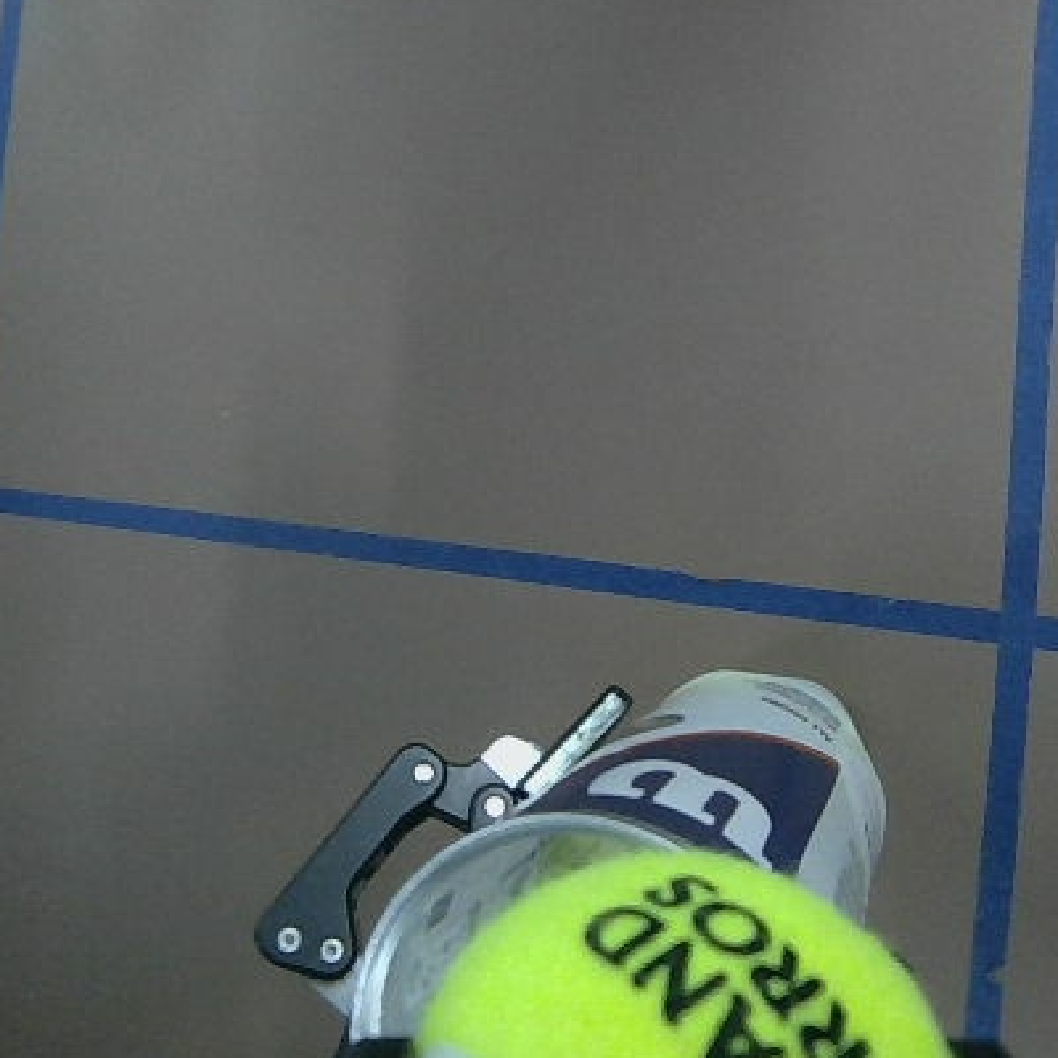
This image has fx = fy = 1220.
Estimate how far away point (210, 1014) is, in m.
0.440
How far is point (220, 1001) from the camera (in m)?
0.439
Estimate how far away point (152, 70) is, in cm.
47.3
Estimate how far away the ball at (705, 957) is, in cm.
11.7
